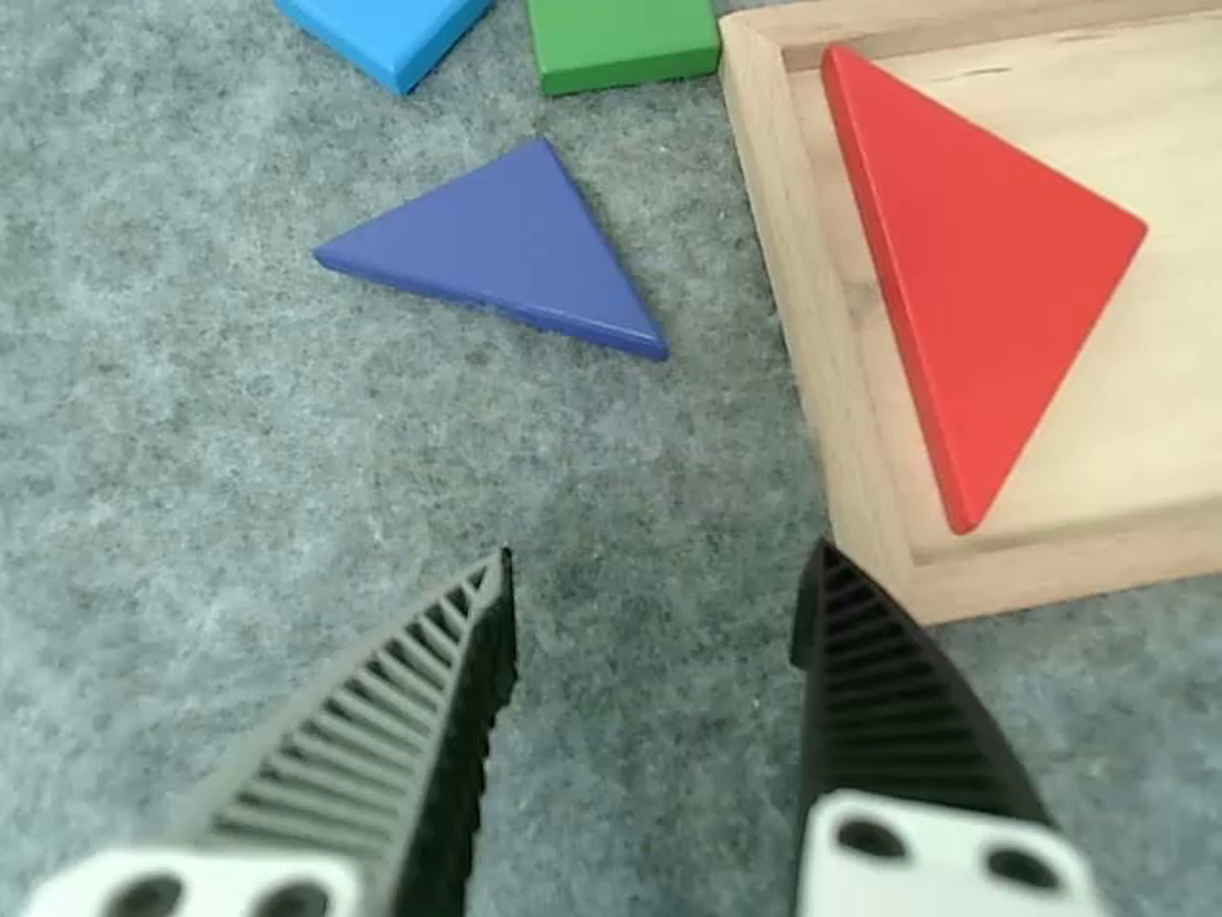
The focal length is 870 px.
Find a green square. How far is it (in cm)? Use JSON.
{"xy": [592, 42], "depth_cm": 13.8}
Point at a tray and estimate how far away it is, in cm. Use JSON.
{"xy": [1104, 86], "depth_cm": 14.0}
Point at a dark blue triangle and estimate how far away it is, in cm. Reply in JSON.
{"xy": [506, 237], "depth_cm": 12.9}
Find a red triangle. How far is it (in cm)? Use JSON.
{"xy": [1003, 258], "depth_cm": 13.0}
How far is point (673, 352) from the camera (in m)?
0.129
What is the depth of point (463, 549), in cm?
12.1
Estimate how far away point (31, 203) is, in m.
0.132
